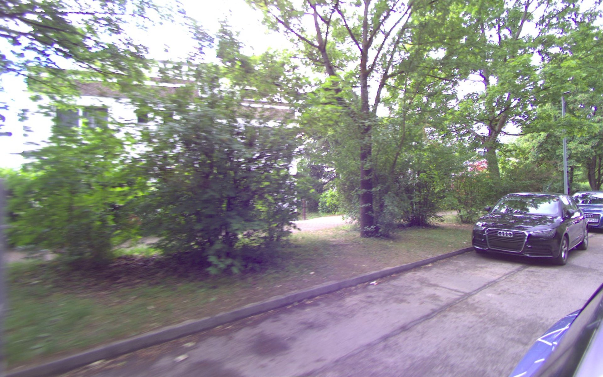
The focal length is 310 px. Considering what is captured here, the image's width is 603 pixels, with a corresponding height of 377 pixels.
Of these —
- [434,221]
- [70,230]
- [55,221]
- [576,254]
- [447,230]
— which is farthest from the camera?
[434,221]

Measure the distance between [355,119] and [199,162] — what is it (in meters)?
4.11

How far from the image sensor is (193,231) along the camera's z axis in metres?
4.92

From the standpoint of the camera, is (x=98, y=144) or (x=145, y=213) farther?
(x=98, y=144)

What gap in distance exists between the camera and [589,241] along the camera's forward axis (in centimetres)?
786

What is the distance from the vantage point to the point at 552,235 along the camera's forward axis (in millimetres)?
6093

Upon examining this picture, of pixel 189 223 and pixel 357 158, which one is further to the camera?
pixel 357 158

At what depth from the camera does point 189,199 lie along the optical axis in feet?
15.5

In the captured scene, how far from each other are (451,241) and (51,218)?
340 inches

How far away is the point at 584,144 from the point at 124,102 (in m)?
28.1

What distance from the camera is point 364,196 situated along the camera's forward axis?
8115 mm

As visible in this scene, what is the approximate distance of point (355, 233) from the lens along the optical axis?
8.42 metres

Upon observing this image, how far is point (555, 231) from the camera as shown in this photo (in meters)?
6.21

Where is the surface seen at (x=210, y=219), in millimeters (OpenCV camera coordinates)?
(-1230, 466, 4413)

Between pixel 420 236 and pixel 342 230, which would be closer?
pixel 420 236

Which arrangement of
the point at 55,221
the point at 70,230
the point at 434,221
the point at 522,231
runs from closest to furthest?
1. the point at 70,230
2. the point at 55,221
3. the point at 522,231
4. the point at 434,221

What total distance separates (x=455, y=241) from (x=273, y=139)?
5660mm

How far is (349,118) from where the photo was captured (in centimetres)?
722

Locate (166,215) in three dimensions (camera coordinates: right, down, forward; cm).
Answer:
(-251, 55, 595)

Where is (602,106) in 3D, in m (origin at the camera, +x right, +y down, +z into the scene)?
(26.01, -6.44, 26.60)

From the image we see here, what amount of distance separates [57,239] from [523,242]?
8.29m

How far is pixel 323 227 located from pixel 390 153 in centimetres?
402

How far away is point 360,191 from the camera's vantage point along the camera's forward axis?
309 inches
